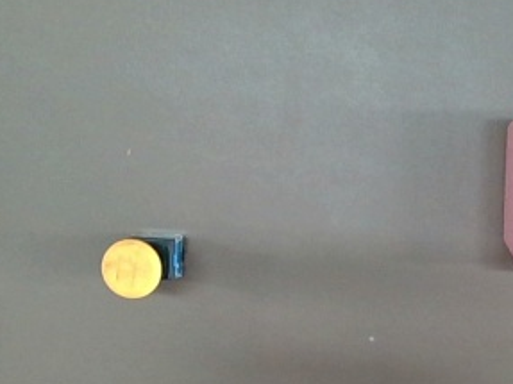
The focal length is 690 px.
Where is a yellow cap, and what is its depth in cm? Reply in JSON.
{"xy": [129, 267], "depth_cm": 44.7}
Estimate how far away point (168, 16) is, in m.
0.497
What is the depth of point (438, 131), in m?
0.508
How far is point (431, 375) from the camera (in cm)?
53.8
